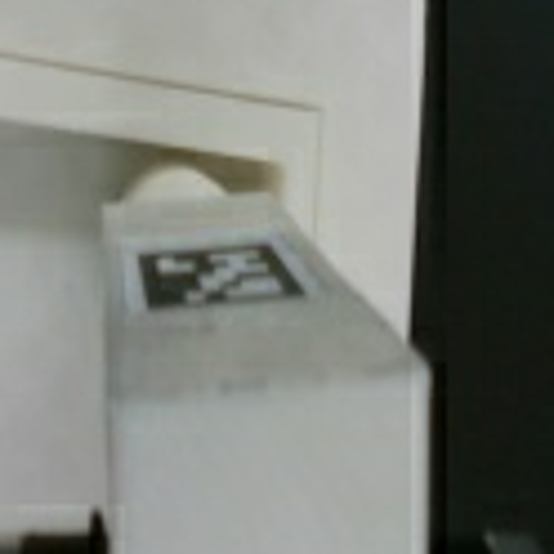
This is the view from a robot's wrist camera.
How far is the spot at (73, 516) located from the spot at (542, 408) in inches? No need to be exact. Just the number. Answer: 5
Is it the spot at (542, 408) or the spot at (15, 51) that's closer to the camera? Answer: spot at (15, 51)
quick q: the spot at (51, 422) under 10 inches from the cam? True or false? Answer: true
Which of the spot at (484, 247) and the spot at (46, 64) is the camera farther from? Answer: spot at (484, 247)
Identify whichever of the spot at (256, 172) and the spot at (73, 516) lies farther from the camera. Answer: spot at (73, 516)
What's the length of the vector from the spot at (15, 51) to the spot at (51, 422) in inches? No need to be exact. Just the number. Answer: 2
